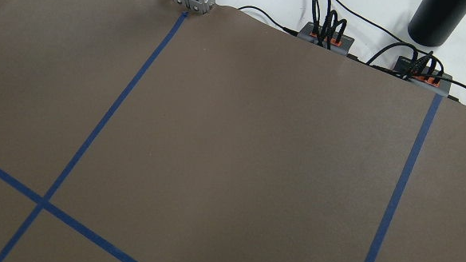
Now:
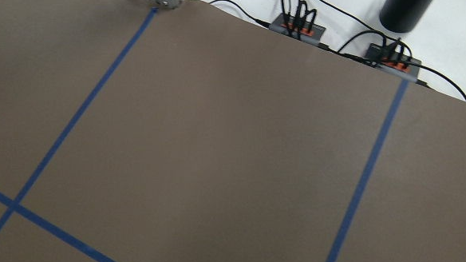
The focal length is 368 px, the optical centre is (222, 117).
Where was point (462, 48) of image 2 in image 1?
out of view
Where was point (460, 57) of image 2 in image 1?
out of view
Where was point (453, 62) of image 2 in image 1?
out of view
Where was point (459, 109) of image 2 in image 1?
out of view
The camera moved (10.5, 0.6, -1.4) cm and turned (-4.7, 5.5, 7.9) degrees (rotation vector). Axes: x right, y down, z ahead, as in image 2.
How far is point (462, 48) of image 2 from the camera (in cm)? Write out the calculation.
Match in image 1: out of view, so can't triangulate
Estimated depth: about 59.0 cm
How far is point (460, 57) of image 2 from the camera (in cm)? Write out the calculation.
Match in image 1: out of view, so can't triangulate
Estimated depth: about 58.5 cm
